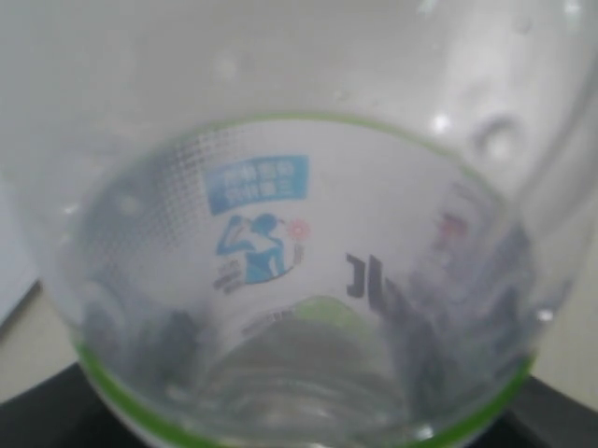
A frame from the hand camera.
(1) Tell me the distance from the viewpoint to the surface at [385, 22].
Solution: The depth is 39.1 cm.
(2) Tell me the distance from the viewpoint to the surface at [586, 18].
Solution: The depth is 37.1 cm.
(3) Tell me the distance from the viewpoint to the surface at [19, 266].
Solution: The depth is 26.6 cm.
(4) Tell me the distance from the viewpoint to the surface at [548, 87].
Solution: The depth is 35.6 cm.
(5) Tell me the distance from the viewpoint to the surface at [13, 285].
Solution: The depth is 25.7 cm.
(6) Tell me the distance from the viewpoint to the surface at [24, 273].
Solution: The depth is 26.1 cm.
